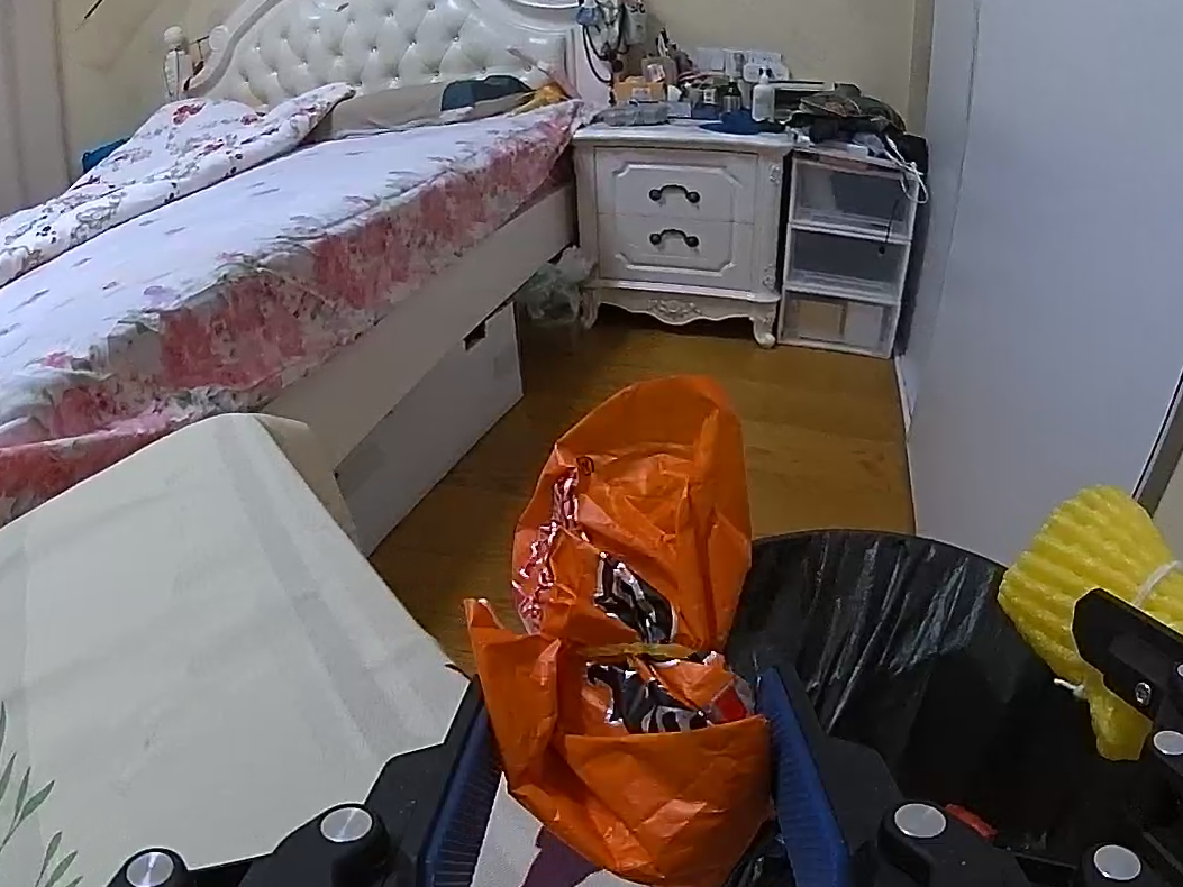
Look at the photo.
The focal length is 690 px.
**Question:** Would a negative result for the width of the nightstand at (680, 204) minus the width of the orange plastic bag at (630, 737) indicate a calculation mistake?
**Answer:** Yes

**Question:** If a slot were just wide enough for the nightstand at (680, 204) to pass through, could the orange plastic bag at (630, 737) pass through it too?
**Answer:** Yes

